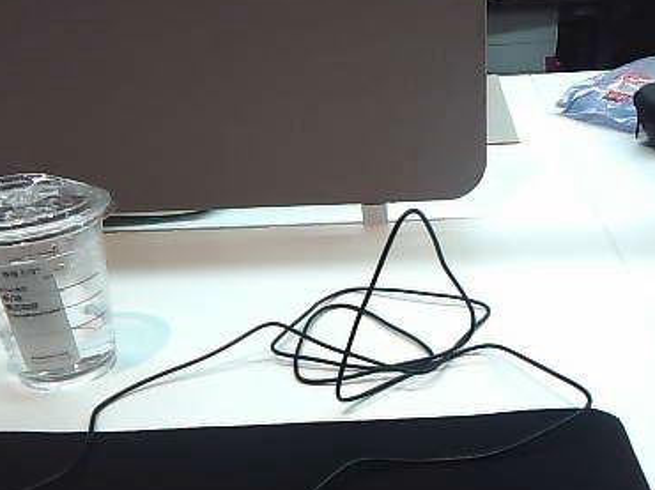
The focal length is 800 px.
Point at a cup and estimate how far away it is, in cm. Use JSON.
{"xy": [25, 230], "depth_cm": 44.0}
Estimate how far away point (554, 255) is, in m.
0.640
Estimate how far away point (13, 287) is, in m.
0.453
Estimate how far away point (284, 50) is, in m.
0.651
